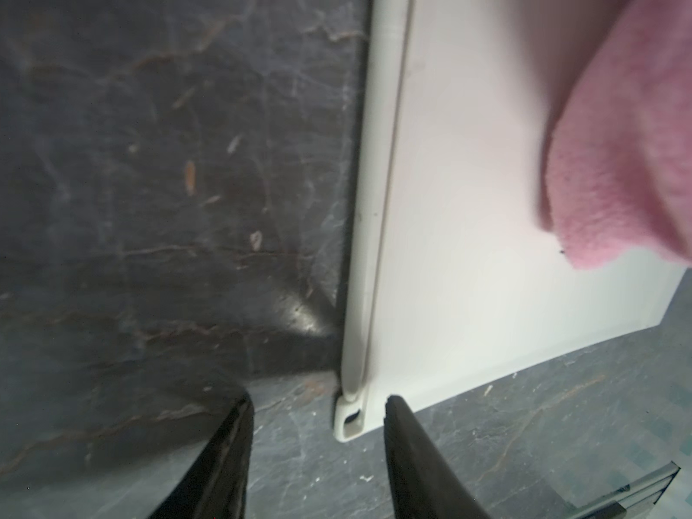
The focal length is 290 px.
Tell me the horizontal and vertical moves to align the end effector with the cream plastic board @ (469, 299). Reply in plain English.
=> Roughly 6.0 cm right and 2.3 cm up.
Let me know the depth of the cream plastic board @ (469, 299). Reply in plain English.
=> It's roughly 11.2 cm from the lens.
